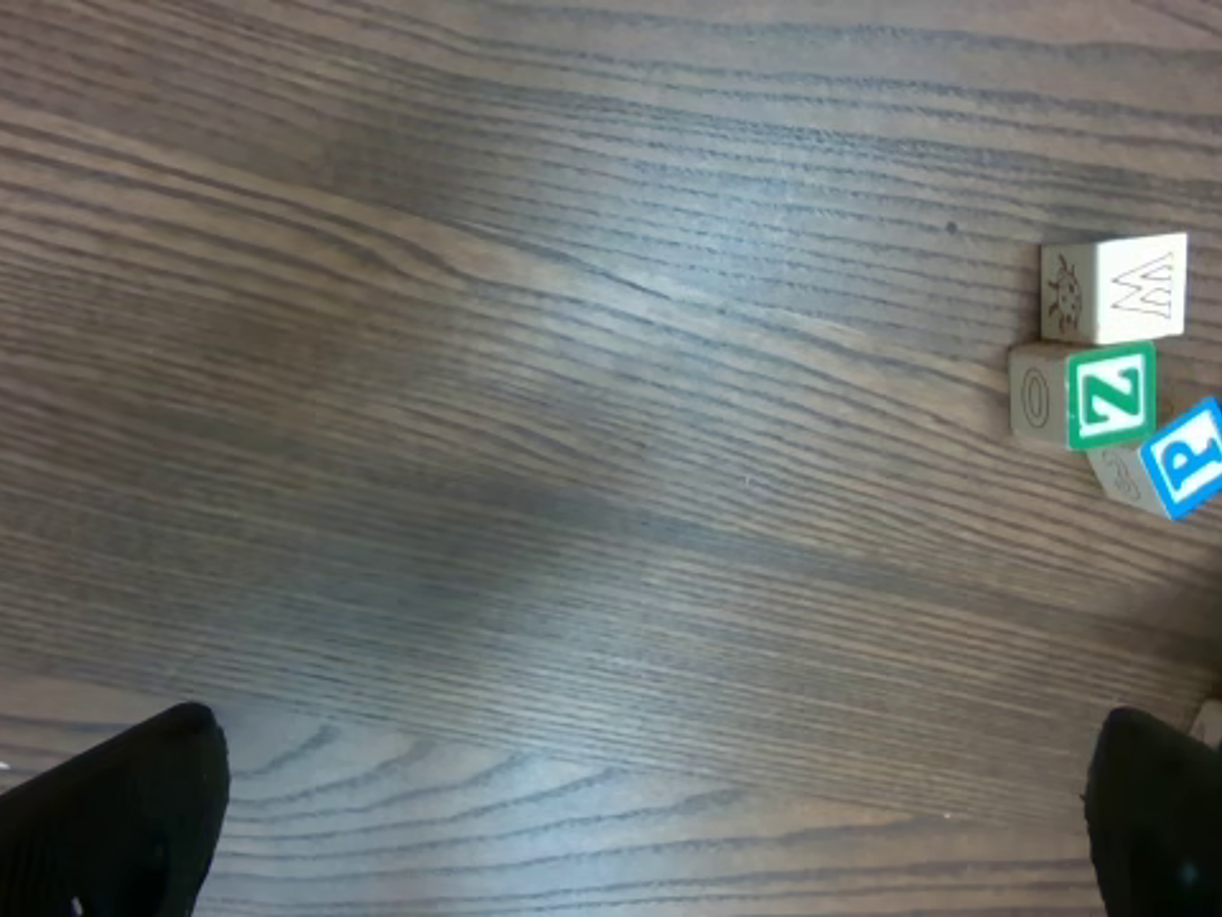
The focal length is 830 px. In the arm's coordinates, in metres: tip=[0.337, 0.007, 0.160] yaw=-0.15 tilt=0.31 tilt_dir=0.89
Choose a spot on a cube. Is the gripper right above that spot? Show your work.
Cube: pixel (1113, 281)
Spot straight below the gripper: (555, 466)
Gap right in the picture: about 0.162 m
Gap up in the picture: about 0.058 m
Picture right, in the arm's axes = (cos(yaw), sin(yaw)) = (cos(-0.15), sin(-0.15)) = (0.989, -0.149)
Picture up, in the arm's axes = (-sin(yaw), cos(yaw)) = (0.149, 0.989)
Move = gap right * picture right + gap up * picture up = 0.162 * (0.989, -0.149) + 0.058 * (0.149, 0.989) = (0.169, 0.033) m
Target = tip + move = (0.337, 0.007) + (0.169, 0.033) = (0.506, 0.040) m
Distance to move = sqrt(0.169^2 + 0.033^2) = 0.172 m
Lined up (within 0.02 m)? 0.172 >= 0.02, so no
